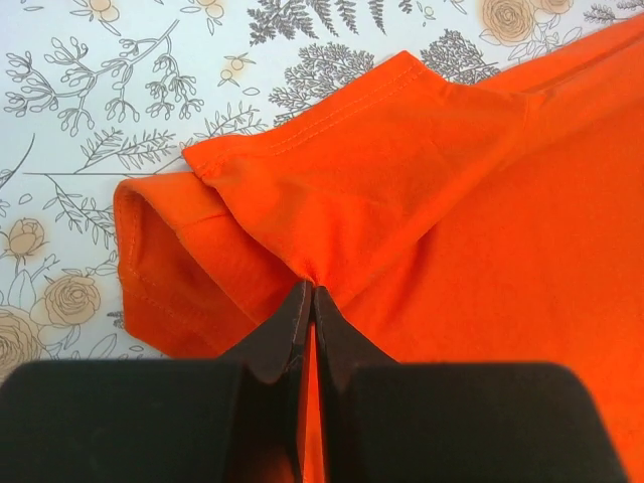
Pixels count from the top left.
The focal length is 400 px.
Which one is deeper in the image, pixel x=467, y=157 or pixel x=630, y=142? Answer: Of pixel x=630, y=142 and pixel x=467, y=157, the one with the larger depth is pixel x=630, y=142.
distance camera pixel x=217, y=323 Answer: The camera sees pixel x=217, y=323 at a depth of 0.205 meters.
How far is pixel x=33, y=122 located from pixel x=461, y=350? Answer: Measured in 3D, the distance from pixel x=33, y=122 to pixel x=461, y=350 is 0.269 meters.
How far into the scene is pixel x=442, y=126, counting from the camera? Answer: Pixel x=442, y=126 is at a depth of 0.232 meters.
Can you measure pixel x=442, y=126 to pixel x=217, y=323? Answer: The actual distance between pixel x=442, y=126 and pixel x=217, y=323 is close to 0.170 meters.
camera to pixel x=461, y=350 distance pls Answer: The depth of pixel x=461, y=350 is 0.234 meters.
